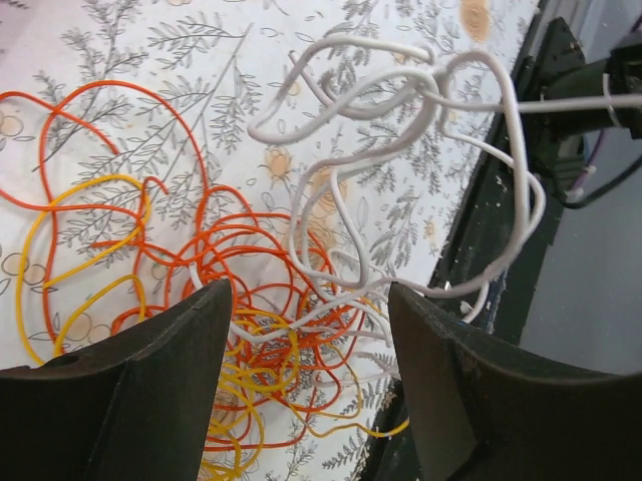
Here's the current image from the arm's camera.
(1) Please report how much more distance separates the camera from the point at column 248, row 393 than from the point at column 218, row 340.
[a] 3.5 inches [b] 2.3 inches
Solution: a
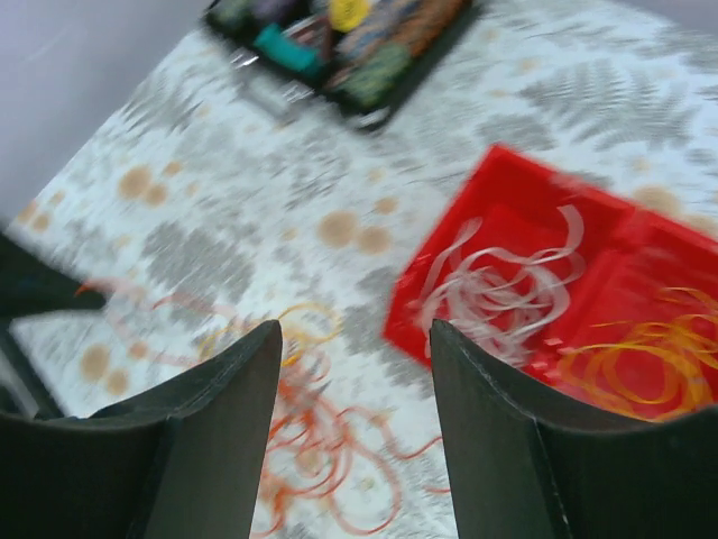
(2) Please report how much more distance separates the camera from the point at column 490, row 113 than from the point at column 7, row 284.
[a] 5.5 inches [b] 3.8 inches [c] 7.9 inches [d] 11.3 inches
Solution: c
